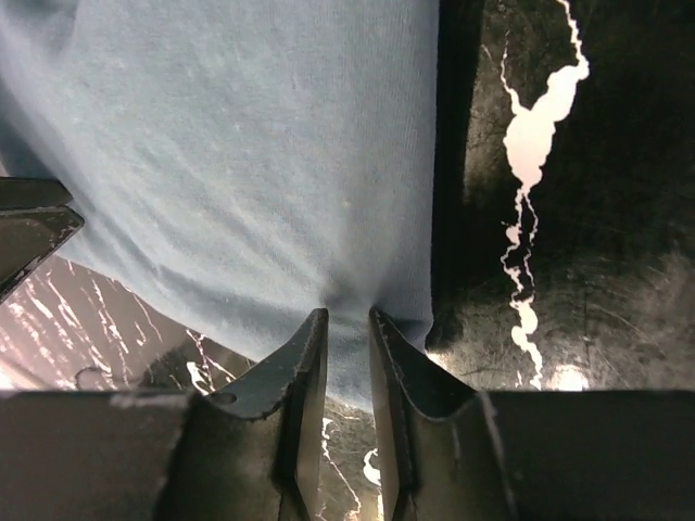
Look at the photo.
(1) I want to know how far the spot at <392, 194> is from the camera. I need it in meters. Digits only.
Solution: 0.122
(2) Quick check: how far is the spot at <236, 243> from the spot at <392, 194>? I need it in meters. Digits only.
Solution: 0.076
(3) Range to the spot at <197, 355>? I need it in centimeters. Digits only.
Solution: 25.7
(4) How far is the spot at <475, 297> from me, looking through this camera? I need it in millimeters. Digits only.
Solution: 129
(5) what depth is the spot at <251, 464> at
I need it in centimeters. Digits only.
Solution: 5.6
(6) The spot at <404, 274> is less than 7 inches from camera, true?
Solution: yep
